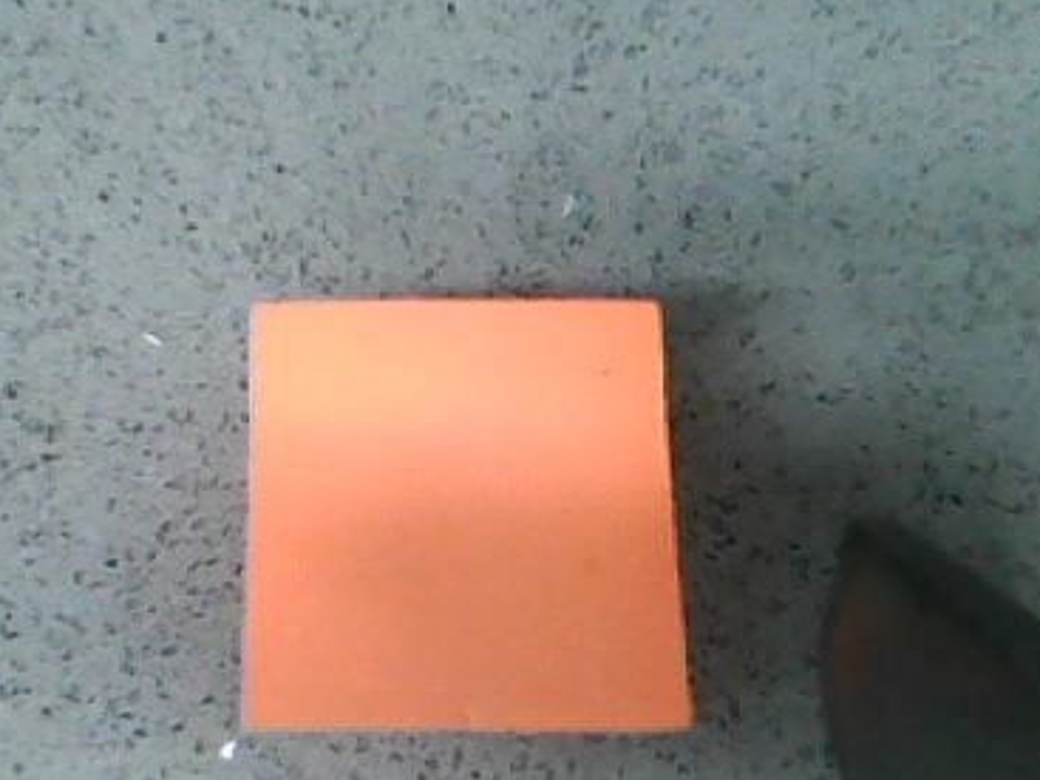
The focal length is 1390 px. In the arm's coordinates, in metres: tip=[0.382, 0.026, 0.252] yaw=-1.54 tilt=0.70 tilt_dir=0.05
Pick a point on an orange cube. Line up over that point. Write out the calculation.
Orange cube: pixel (466, 514)
Where the gripper would land: (418, 684)
Gap right in the image ≈ 0.008 m
Gap up in the image ≈ 0.023 m
Image right, in the arm's axes = (cos(yaw), sin(yaw)) = (cos(-1.54), sin(-1.54)) = (0.031, -1.000)
Image up, in the arm's axes = (-sin(yaw), cos(yaw)) = (1.000, 0.031)
Move = gap right × image right + gap up × image up = 0.008 × (0.031, -1.000) + 0.023 × (1.000, 0.031) = (0.023, -0.007) m
New position = tip + move = (0.382, 0.026) + (0.023, -0.007) = (0.405, 0.019) m
Length of the move = √(0.023² + (-0.007)²) = 0.024 m
Already lined up (within 0.02 m)? 0.024 ≥ 0.02, so no
